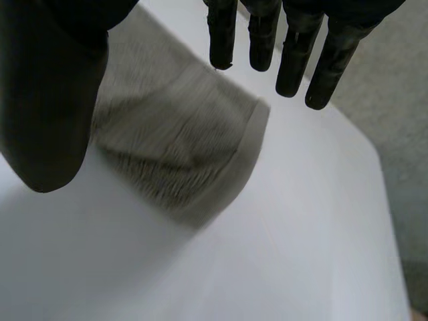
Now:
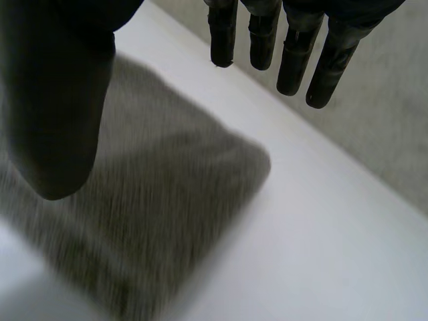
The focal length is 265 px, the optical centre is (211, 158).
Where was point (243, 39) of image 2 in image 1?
out of view
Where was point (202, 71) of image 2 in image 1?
out of view
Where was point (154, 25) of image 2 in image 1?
out of view
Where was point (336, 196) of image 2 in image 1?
[254, 86]
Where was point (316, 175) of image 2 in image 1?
[238, 65]
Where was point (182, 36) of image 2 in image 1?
out of view
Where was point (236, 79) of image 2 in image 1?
out of view
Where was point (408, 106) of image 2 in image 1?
out of view
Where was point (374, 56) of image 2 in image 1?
out of view
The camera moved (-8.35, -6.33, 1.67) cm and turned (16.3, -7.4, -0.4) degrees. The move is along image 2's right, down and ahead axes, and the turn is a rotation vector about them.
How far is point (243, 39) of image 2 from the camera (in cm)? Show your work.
In image 1: out of view, so can't triangulate
Depth by eye ≈ 69.1 cm
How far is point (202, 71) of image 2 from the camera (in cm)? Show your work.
In image 1: out of view, so can't triangulate
Depth by eye ≈ 60.5 cm
